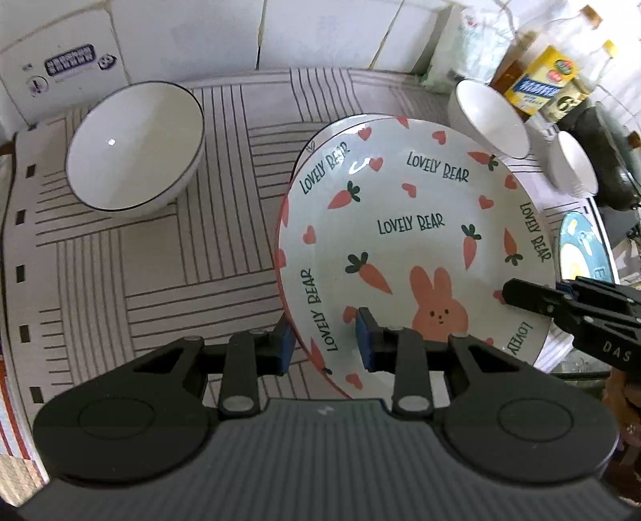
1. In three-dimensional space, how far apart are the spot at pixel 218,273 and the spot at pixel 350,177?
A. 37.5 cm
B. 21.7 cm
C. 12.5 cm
C
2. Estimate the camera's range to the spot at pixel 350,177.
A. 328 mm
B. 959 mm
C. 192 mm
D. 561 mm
C
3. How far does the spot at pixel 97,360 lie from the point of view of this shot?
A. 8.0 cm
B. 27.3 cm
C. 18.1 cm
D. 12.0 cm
C
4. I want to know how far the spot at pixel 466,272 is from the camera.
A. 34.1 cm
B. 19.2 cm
B
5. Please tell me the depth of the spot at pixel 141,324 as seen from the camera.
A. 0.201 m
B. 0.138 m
A
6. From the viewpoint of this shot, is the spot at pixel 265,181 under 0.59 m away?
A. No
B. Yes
B
